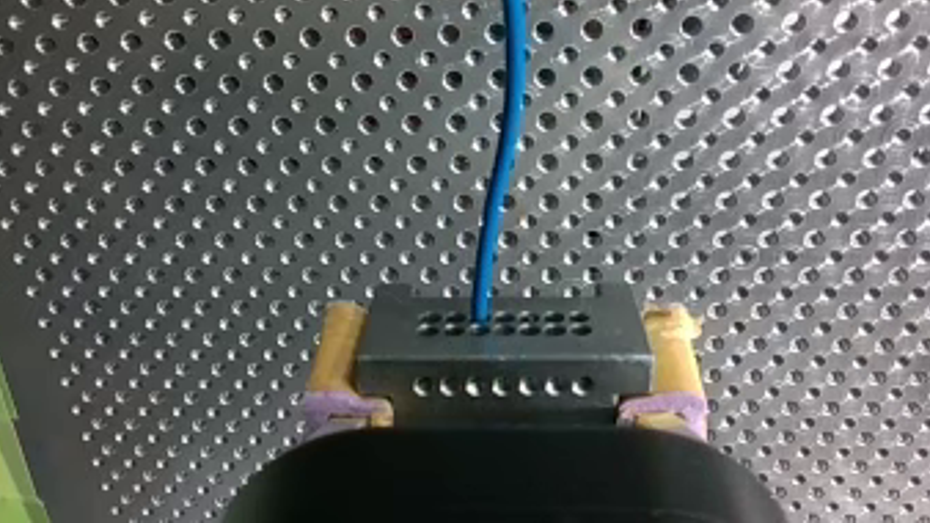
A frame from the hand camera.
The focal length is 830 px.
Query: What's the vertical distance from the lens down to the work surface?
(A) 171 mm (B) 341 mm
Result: (B) 341 mm
